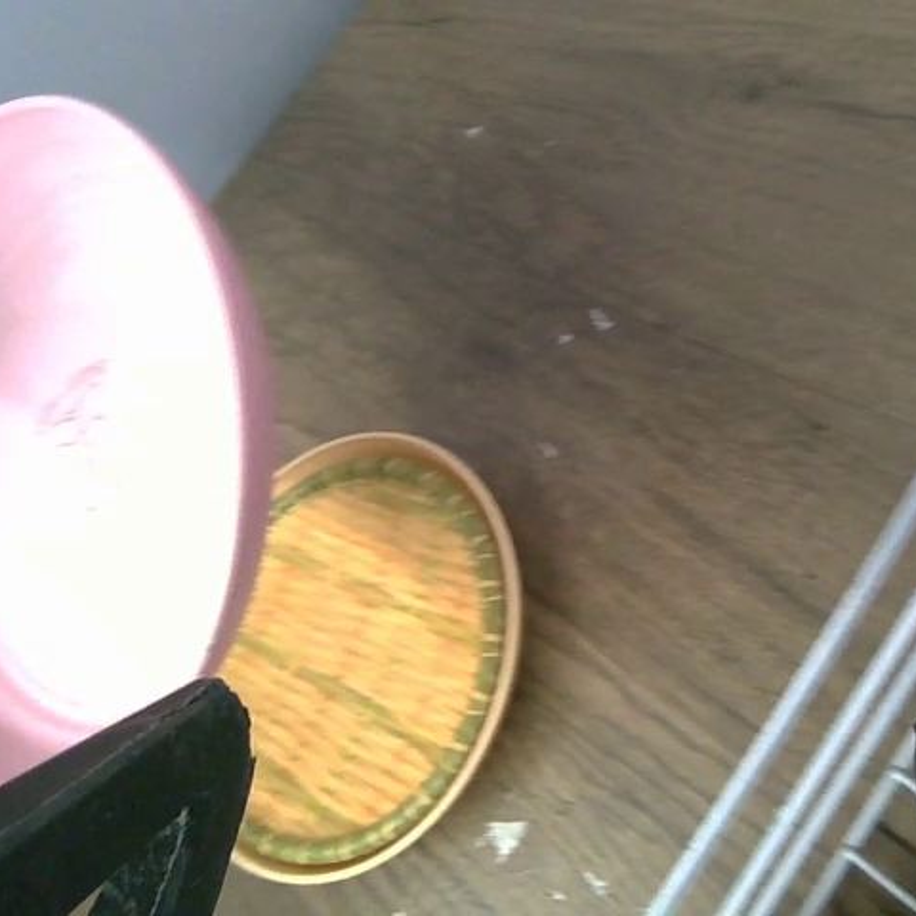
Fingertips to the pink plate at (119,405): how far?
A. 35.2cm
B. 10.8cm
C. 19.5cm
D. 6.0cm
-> C
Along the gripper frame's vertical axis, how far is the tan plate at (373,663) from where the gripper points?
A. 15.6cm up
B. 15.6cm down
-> B
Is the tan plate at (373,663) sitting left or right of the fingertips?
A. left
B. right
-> A
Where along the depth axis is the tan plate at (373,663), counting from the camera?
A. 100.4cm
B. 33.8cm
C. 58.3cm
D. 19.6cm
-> B
